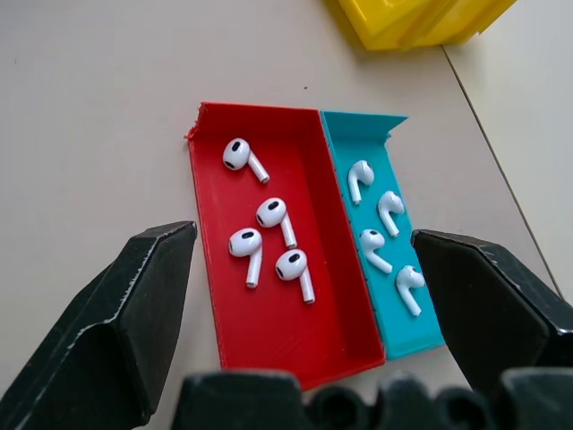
Q: Check which of pixel (112, 288) and the red tray at pixel (269, 313) is farther from the camera.
A: The red tray at pixel (269, 313) is further.
Q: Check which of pixel (442, 263) and the blue tray at pixel (403, 332) is farther from the camera.
A: The blue tray at pixel (403, 332) is further.
Q: Check which of pixel (261, 190) and pixel (485, 198) is farther from the camera.
A: Pixel (485, 198) is further.
Q: Check which of pixel (289, 18) and pixel (276, 160) is farther from the camera.
A: Pixel (289, 18) is further.
